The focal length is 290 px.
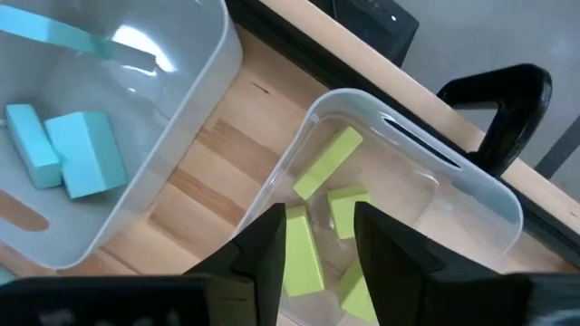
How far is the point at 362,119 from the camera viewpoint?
0.759 ft

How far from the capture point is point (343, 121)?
241 millimetres

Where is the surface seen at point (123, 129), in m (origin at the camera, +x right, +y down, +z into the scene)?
(-0.144, -0.030, 0.245)

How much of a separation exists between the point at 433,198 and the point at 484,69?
1.062 metres

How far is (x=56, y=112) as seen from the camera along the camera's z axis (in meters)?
0.243

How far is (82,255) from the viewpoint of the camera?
7.11 inches

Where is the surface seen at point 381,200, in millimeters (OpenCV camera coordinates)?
(74, 31, 249)

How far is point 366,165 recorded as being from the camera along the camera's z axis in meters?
0.245

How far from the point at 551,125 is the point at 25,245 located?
145.2 cm

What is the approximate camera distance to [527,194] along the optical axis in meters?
0.247

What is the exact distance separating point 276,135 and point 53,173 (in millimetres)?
170

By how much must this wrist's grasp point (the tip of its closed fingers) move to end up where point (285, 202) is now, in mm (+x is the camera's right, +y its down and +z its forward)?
(-19, 14, 143)

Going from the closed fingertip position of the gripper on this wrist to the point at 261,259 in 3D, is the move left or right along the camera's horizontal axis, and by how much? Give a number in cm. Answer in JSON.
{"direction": "left", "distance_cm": 1.8}

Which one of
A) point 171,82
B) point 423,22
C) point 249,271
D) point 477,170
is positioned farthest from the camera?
point 423,22

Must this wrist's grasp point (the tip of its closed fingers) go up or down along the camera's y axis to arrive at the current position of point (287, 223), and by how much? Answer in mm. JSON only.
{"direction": "down", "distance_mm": 26}

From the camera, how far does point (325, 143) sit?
0.799 ft

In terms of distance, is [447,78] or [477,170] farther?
[447,78]

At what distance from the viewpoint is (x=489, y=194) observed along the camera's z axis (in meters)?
0.196

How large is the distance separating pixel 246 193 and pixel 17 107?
0.184 metres

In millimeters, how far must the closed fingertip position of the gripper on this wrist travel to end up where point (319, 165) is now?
105

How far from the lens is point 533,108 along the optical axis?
0.630 ft

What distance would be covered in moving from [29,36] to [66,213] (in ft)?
0.401

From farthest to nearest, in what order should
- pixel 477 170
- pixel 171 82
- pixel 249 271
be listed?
1. pixel 171 82
2. pixel 477 170
3. pixel 249 271

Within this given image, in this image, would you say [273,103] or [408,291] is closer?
[408,291]

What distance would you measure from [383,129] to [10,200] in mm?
270

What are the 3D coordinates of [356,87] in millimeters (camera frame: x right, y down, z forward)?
(46, -57, 219)
